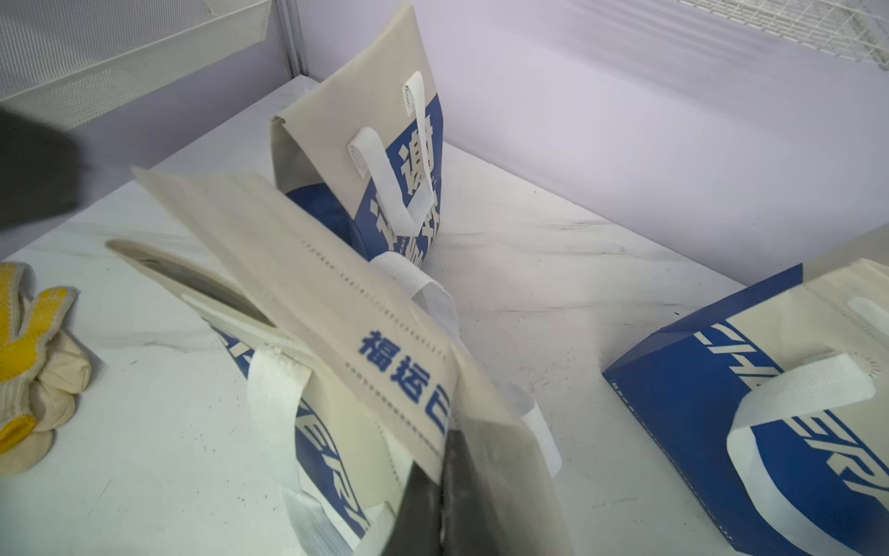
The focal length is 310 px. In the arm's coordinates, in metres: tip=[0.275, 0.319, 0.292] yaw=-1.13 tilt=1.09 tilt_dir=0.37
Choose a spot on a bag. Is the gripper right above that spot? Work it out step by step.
Bag: at (754, 388)
Going straight down, the gripper lands at: (441, 449)
Offset right in the picture ≈ 0.265 m
Offset up in the picture ≈ 0.061 m
Picture right, in the arm's axes = (cos(yaw), sin(yaw)) = (cos(-1.13), sin(-1.13)) = (0.427, -0.904)
Picture up, in the arm's axes = (-sin(yaw), cos(yaw)) = (0.904, 0.427)
Move = offset right × picture right + offset up × picture up = 0.265 × (0.427, -0.904) + 0.061 × (0.904, 0.427) = (0.168, -0.214) m
Target = tip + move = (0.275, 0.319) + (0.168, -0.214) = (0.443, 0.105) m
Distance to move = √(0.168² + (-0.214)²) = 0.272 m
Lined up (within 0.02 m)? 0.272 ≥ 0.02, so no
